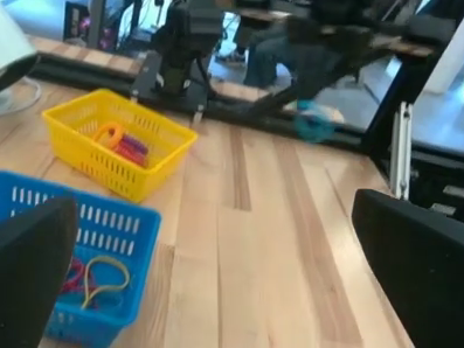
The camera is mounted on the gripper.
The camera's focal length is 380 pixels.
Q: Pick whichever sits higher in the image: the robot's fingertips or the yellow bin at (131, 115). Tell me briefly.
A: In the image, the yellow bin at (131, 115) appears higher than the robot's fingertips.
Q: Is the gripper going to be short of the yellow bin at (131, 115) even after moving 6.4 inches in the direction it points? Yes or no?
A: yes
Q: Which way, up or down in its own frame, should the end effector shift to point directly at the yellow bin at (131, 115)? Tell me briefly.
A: Go down.
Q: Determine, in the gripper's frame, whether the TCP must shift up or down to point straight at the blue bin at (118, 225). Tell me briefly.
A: Move down.
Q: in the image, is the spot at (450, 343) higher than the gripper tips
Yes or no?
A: No.
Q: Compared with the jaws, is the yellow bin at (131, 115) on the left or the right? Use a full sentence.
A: Relative to the gripper, the yellow bin at (131, 115) is on the left.
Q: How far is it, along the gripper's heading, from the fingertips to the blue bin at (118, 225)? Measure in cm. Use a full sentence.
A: In the pointing direction, the distance still to close between the jaws and the blue bin at (118, 225) is 19.6 centimetres.
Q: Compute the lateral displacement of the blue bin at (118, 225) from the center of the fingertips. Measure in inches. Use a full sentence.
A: Seen from the wrist camera, the blue bin at (118, 225) is offset from the fingertips by 2.8 inches to the left.
